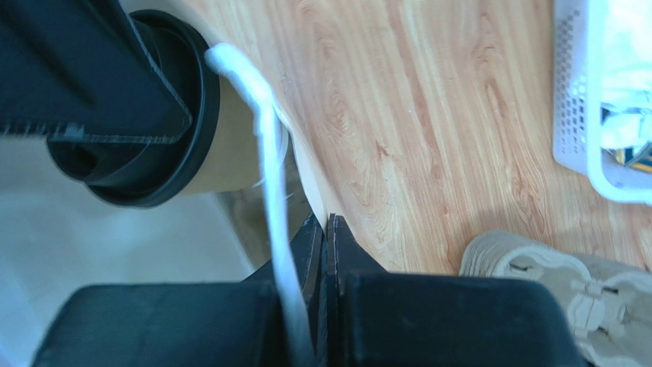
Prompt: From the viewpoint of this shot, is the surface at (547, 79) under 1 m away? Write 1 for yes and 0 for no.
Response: 1

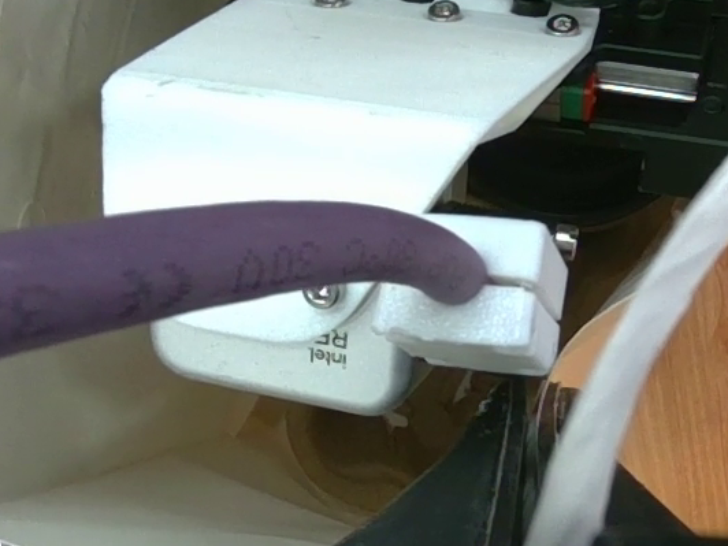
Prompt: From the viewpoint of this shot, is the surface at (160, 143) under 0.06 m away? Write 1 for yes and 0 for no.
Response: 0

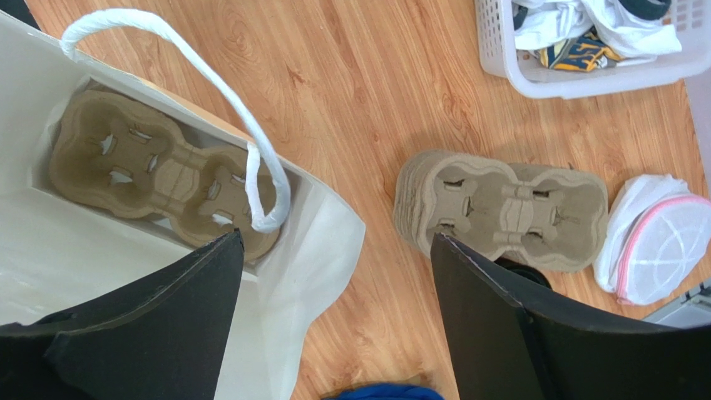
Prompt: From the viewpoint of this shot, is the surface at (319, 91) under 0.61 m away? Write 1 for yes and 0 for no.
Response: 1

